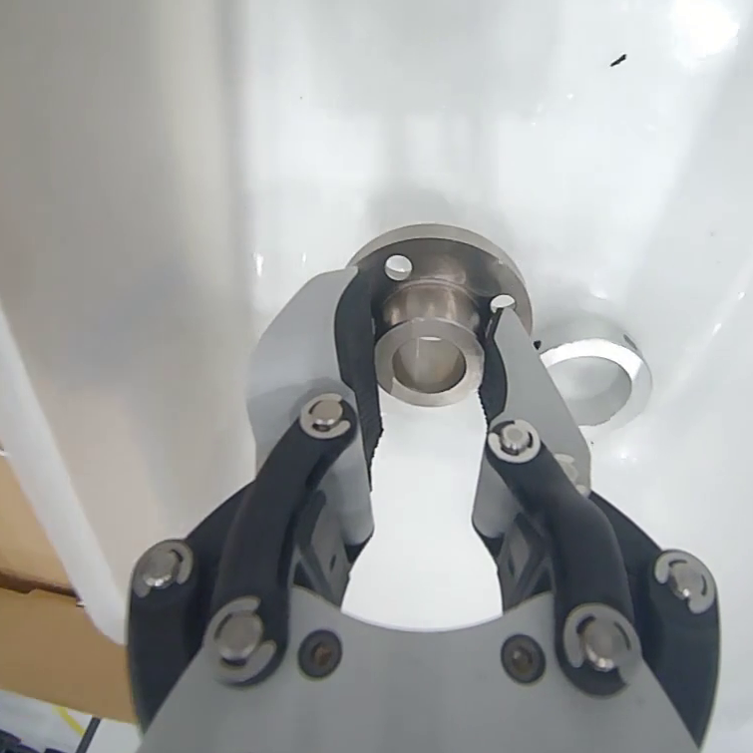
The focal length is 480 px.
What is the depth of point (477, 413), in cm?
20.6
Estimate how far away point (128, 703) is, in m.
0.303
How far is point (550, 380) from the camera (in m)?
0.108
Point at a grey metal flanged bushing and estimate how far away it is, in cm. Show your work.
Position in the image: (437, 281)
Endpoints: (426, 224), (467, 395)
Size in the image = sqrt((467 - 426)^2 + (395 - 224)^2) = 176 px
True size ≈ 5.0 cm
Distance from the camera = focal length * true size / size in the image = 480 * 5.0 / 176 = 13.6 cm
